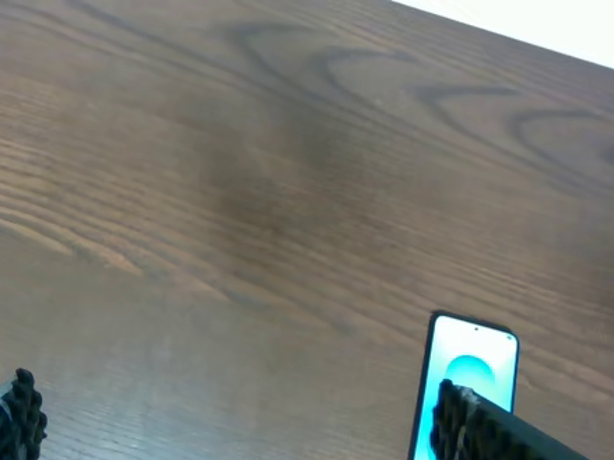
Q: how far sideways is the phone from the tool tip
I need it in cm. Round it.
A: right 19
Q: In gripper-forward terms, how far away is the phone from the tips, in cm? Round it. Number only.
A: 23
